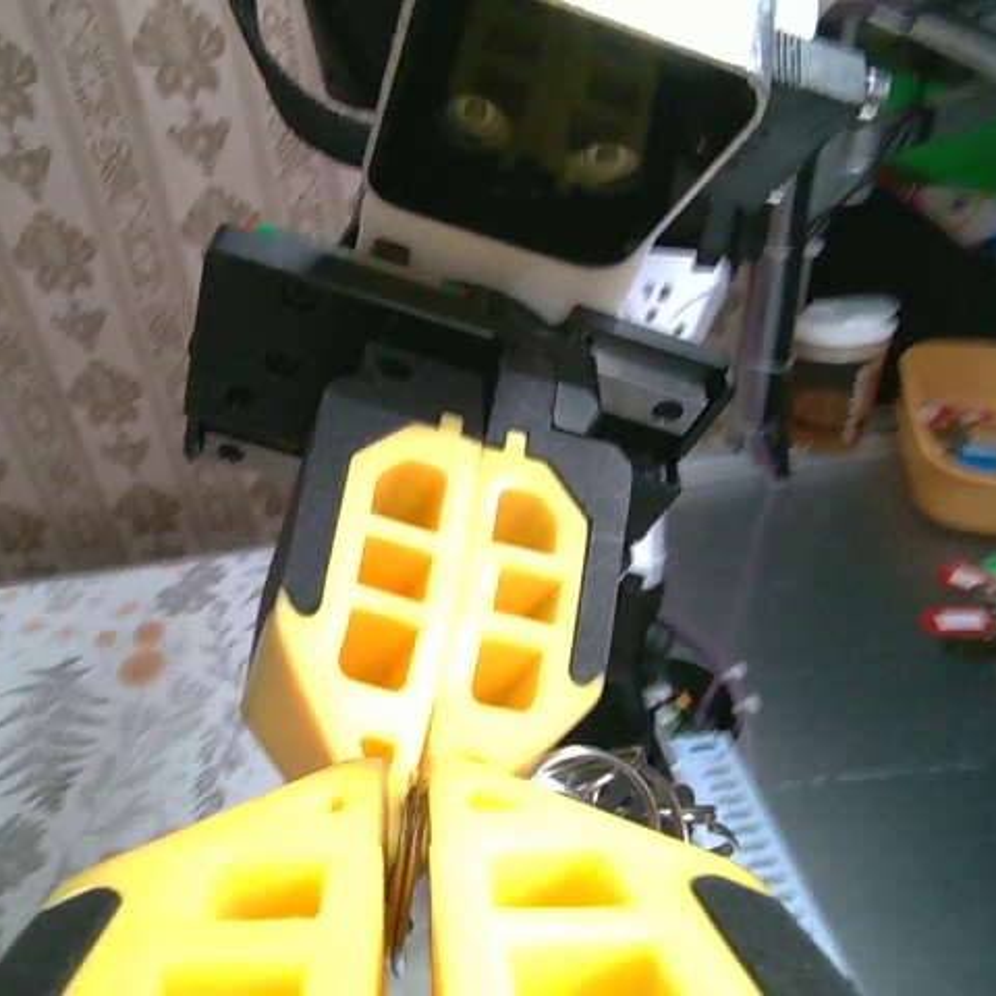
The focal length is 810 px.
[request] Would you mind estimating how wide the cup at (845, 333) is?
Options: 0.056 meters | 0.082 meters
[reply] 0.082 meters
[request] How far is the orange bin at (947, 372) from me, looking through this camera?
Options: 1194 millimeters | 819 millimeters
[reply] 819 millimeters
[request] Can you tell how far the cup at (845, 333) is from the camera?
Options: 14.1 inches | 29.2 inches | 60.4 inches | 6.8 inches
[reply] 29.2 inches
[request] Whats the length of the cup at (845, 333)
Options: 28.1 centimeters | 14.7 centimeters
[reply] 14.7 centimeters
